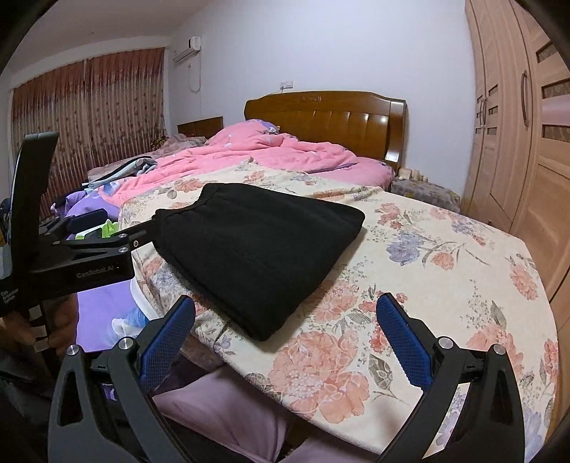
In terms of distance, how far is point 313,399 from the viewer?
0.507ft

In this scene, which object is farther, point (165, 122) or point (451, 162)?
point (165, 122)

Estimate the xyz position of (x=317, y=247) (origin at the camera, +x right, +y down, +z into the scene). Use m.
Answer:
(0.046, 0.013, 0.303)

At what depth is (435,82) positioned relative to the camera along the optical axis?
1.085 m

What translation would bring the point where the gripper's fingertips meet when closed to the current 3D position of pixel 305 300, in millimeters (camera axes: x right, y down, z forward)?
(24, 39, 133)

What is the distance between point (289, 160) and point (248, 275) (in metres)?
1.087

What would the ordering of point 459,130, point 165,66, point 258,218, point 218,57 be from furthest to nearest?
1. point 165,66
2. point 218,57
3. point 459,130
4. point 258,218

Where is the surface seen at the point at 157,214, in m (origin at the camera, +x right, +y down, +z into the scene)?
(-0.242, -0.045, 0.372)

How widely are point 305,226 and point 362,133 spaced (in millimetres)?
1602

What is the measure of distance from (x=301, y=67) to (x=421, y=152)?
1.411 meters

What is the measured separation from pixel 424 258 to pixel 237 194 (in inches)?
13.67

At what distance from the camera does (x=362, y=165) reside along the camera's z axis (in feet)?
4.525

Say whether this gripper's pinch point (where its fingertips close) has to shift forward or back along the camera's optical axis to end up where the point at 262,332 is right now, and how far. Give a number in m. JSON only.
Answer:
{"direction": "forward", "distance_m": 0.072}

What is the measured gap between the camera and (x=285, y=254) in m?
0.275

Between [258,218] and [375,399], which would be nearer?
[375,399]

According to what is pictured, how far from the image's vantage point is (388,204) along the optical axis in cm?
49.5

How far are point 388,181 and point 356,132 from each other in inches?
21.07

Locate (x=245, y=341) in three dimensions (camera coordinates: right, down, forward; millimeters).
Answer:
(-41, 109, 214)

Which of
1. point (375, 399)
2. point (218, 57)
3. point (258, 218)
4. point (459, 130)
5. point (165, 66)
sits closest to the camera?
point (375, 399)

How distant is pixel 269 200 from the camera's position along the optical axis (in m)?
0.371

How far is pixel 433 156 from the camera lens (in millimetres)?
1388

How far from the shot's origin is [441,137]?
127.0cm

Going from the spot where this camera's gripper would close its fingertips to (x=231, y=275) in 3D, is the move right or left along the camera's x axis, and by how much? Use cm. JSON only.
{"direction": "left", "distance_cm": 6.1}

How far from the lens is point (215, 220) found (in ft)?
1.114

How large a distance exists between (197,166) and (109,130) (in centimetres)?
329.9

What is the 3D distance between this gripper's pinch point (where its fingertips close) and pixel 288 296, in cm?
10.4
